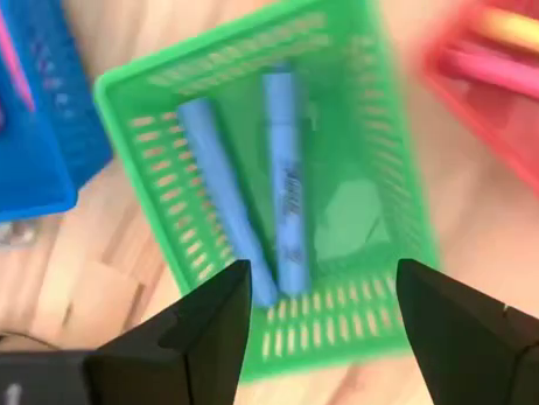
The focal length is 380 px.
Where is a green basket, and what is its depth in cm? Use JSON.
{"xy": [335, 326], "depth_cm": 19.0}
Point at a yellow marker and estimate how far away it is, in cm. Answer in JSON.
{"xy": [509, 28], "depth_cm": 16.0}
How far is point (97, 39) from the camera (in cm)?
19.8
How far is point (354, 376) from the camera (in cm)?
24.5
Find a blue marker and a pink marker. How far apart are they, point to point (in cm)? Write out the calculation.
Blue marker: pixel (195, 112), depth ≈ 18.7 cm
Pink marker: pixel (475, 63), depth ≈ 16.6 cm
Difference across the image ≈ 13.0 cm
Depth difference = 18.7 - 16.6 = 2.1 cm
Straight-line distance = √(difference across the image² + depth difference²) = √(13.0² + 2.1²) = 13.2 cm
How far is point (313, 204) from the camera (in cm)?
21.1
